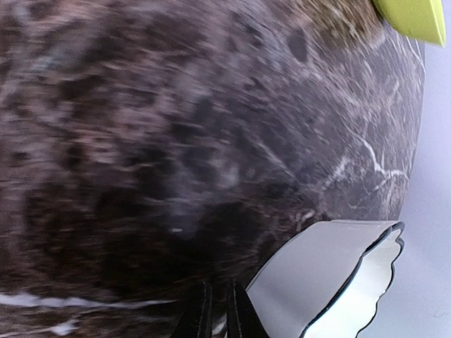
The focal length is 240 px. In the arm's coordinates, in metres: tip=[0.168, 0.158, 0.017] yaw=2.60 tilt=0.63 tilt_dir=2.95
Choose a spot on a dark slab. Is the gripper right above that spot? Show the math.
Dark slab: at (180, 134)
Spot straight below the gripper: (213, 286)
Offset right in the picture ≈ -0.011 m
Offset up in the picture ≈ 0.065 m
Picture right, in the arm's axes = (cos(yaw), sin(yaw)) = (cos(2.60), sin(2.60)) = (-0.857, 0.516)
Picture up, in the arm's axes = (-sin(yaw), cos(yaw)) = (-0.516, -0.857)
Move = offset right × picture right + offset up × picture up = -0.011 × (-0.857, 0.516) + 0.065 × (-0.516, -0.857) = (-0.024, -0.061) m
Target = tip + move = (0.168, 0.158) + (-0.024, -0.061) = (0.144, 0.097) m
Length of the move = √((-0.024)² + (-0.061)²) = 0.066 m
Lined up (within 0.02 m)? 0.066 ≥ 0.02, so no
